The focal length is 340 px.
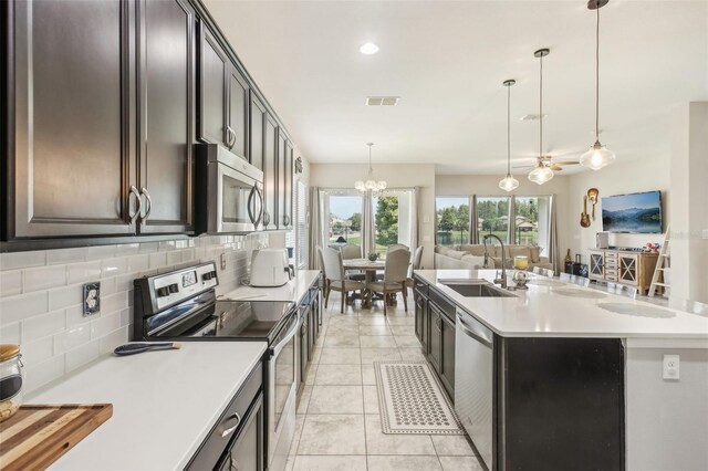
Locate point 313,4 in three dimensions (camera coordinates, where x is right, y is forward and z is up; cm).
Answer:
(-25, 215, 145)

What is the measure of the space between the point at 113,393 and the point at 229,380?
1.05 ft

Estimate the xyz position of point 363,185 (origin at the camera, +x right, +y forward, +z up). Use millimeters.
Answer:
(171, 6207, 916)

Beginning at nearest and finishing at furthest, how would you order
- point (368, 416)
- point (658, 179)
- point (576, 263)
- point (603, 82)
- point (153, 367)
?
point (153, 367), point (368, 416), point (603, 82), point (658, 179), point (576, 263)

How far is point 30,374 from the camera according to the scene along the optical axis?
0.96 metres

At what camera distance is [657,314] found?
1846 millimetres

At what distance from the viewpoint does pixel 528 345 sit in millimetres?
1584

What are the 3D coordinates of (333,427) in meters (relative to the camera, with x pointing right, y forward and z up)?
(-0.14, 2.29, -1.29)

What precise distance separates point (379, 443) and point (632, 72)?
380 centimetres

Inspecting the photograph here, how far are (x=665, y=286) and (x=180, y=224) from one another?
25.2 feet

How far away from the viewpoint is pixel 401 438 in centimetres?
218

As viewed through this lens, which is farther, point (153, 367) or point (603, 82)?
point (603, 82)

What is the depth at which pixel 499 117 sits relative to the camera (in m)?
4.36

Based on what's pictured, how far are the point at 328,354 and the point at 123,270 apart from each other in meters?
2.55

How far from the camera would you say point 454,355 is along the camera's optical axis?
7.72 ft

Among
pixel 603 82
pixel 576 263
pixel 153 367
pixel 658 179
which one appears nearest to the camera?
pixel 153 367

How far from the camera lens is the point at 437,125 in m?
4.68

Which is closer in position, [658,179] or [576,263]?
[658,179]

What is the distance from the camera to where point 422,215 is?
7391 mm

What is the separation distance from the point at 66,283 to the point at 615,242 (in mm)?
9681

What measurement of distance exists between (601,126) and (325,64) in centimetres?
412

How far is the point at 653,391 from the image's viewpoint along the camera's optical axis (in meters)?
1.57
